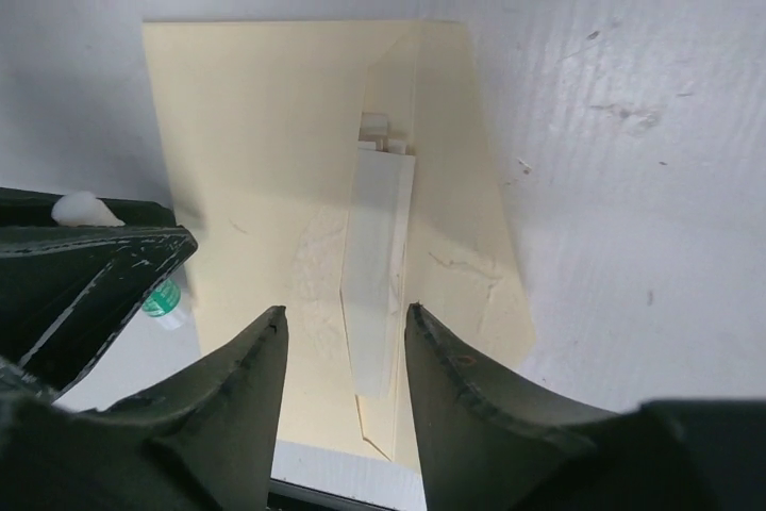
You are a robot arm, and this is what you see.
In this picture, how far from the camera is the envelope? Reply in plain English.
Its depth is about 0.182 m.

What left-right shift would put the TCP in line with the envelope? Reply in plain English.
I'd say 0.032 m to the left.

